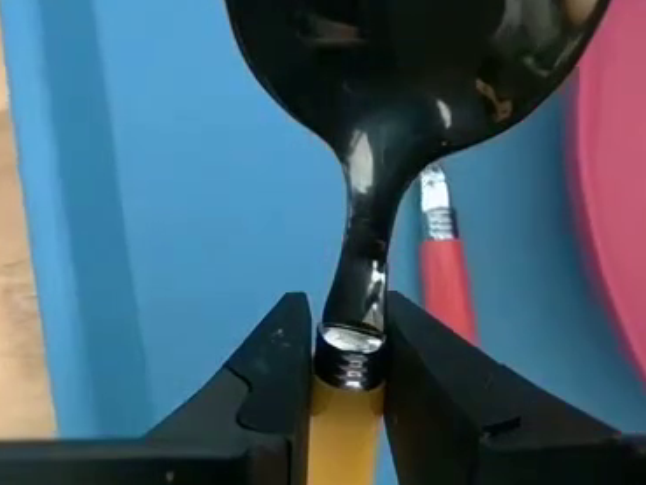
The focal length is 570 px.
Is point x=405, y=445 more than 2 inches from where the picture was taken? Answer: Yes
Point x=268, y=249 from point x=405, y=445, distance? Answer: 3.8 inches
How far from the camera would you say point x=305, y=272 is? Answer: 6.8 inches
